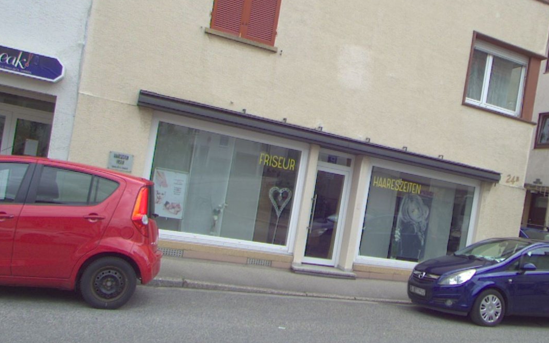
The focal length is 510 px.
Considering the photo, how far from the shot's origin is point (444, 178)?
11527 mm

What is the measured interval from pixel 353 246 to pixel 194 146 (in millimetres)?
3849

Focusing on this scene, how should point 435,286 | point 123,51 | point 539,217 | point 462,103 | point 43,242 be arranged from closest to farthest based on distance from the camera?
point 43,242 < point 435,286 < point 123,51 < point 462,103 < point 539,217

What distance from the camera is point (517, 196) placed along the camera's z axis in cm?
1196

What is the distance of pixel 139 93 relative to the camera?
9.50 metres

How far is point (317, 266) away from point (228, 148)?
120 inches

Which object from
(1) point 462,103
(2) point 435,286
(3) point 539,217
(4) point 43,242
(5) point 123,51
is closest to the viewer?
(4) point 43,242

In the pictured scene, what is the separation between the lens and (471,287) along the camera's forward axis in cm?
746

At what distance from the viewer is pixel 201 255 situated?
32.6 ft

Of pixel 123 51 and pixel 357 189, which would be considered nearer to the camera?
pixel 123 51

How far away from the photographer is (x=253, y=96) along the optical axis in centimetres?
1019

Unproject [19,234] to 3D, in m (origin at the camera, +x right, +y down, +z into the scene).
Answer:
(-2.67, 0.66, 5.79)

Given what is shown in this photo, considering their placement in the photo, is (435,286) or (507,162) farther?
(507,162)

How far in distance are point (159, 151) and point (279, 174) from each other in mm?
3714

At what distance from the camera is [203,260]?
32.6ft

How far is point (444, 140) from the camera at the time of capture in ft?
37.4

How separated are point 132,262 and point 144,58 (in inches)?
186

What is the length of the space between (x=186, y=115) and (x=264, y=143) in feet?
5.35

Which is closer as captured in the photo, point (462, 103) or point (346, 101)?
point (346, 101)

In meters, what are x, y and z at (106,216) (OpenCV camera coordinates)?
(-1.89, 0.51, 6.08)

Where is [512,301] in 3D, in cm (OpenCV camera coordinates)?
(378, 198, 763)

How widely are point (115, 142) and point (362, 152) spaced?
4712mm

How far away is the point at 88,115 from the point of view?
942 centimetres
